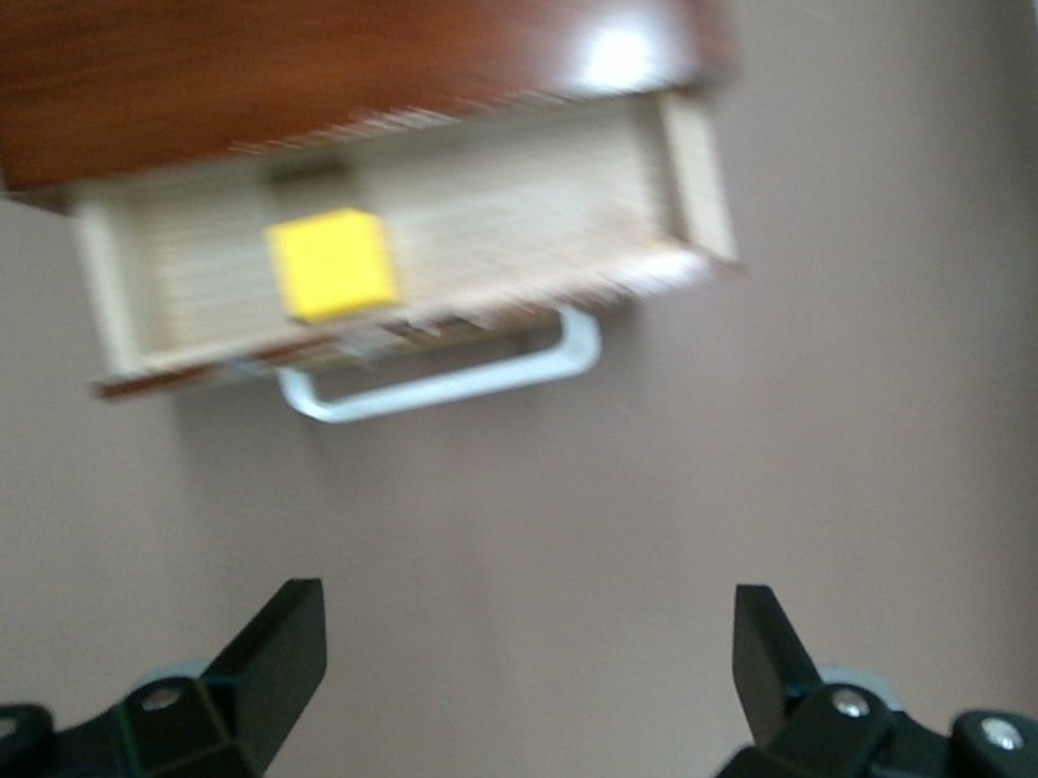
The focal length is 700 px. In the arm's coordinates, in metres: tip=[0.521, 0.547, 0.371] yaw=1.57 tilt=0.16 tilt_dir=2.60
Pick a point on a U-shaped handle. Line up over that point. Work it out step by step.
U-shaped handle: at (452, 385)
Spot straight below the gripper: (524, 435)
Offset right in the picture: about -0.042 m
Offset up in the picture: about 0.044 m
Picture right, in the arm's axes = (cos(yaw), sin(yaw)) = (cos(1.57), sin(1.57)) = (0.001, 1.000)
Picture up, in the arm's axes = (-sin(yaw), cos(yaw)) = (-1.000, 0.001)
Move = offset right * picture right + offset up * picture up = -0.042 * (0.001, 1.000) + 0.044 * (-1.000, 0.001) = (-0.044, -0.042) m
Target = tip + move = (0.521, 0.547) + (-0.044, -0.042) = (0.477, 0.505) m
Length of the move = sqrt((-0.044)^2 + (-0.042)^2) = 0.061 m
Lined up already (within 0.02 m)? 0.061 >= 0.02, so no
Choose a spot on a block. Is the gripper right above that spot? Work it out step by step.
Block: at (334, 264)
Spot straight below the gripper: (524, 435)
Offset right in the picture: about -0.100 m
Offset up in the picture: about 0.109 m
Picture right, in the arm's axes = (cos(yaw), sin(yaw)) = (cos(1.57), sin(1.57)) = (0.001, 1.000)
Picture up, in the arm's axes = (-sin(yaw), cos(yaw)) = (-1.000, 0.001)
Move = offset right * picture right + offset up * picture up = -0.100 * (0.001, 1.000) + 0.109 * (-1.000, 0.001) = (-0.109, -0.100) m
Target = tip + move = (0.521, 0.547) + (-0.109, -0.100) = (0.412, 0.447) m
Length of the move = sqrt((-0.109)^2 + (-0.100)^2) = 0.148 m
Lined up (within 0.02 m)? 0.148 >= 0.02, so no
